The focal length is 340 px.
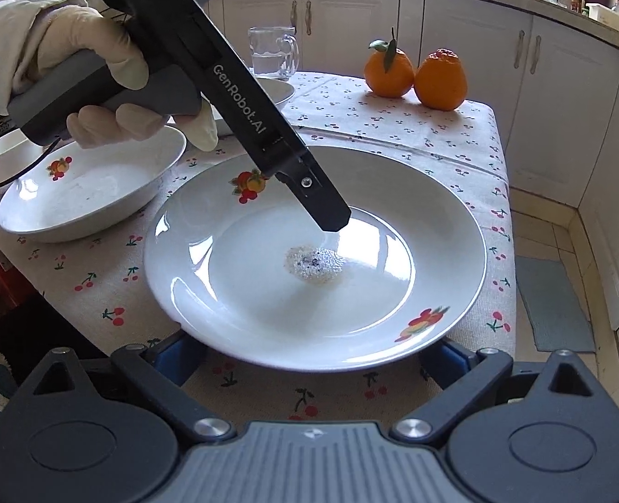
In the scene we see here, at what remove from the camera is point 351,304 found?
0.166 metres

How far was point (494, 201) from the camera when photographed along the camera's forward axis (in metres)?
0.255

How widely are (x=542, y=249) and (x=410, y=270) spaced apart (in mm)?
1139

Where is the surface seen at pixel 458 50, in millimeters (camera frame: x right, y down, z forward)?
(505, -686, 939)

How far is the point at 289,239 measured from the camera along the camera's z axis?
20.4cm

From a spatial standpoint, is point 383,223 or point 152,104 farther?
point 383,223

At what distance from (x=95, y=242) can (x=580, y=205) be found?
4.824 feet

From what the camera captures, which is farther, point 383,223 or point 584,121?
point 584,121

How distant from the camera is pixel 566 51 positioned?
742 millimetres

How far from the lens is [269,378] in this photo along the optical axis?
139mm

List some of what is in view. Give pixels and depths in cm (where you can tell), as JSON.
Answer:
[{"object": "large white plate", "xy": [371, 293], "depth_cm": 17.1}, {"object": "dried stain", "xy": [312, 262], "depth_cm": 18.9}, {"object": "glass jug", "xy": [274, 53]}, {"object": "deep white plate", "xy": [91, 182], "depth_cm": 26.6}, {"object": "cherry-print tablecloth", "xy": [95, 274], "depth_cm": 18.5}]

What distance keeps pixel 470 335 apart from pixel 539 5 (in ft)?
3.803

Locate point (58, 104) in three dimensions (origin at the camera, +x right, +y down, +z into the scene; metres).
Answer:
(-0.136, -0.079, 0.135)

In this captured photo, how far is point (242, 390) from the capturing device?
0.134 m

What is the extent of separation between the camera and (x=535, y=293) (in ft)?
2.845

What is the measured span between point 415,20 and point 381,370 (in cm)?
120.2

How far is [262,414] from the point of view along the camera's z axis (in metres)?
0.126

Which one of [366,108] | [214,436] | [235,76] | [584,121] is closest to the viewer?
[214,436]
